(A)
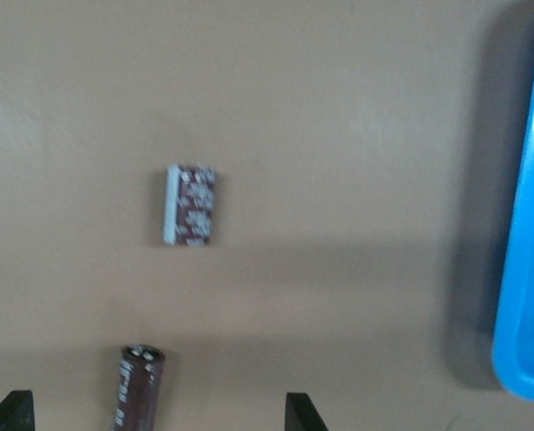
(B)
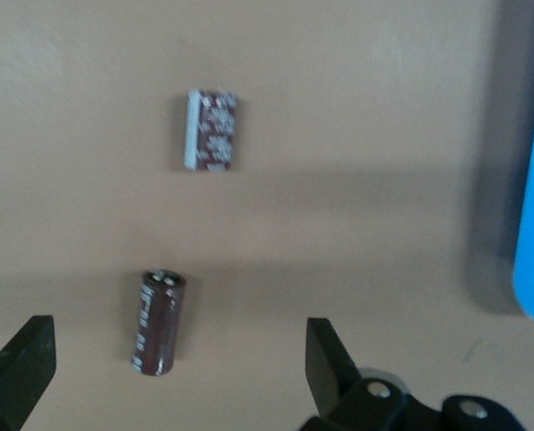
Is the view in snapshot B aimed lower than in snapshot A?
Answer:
yes
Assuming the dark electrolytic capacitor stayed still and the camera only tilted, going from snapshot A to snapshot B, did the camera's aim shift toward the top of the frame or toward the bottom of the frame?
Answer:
toward the bottom of the frame
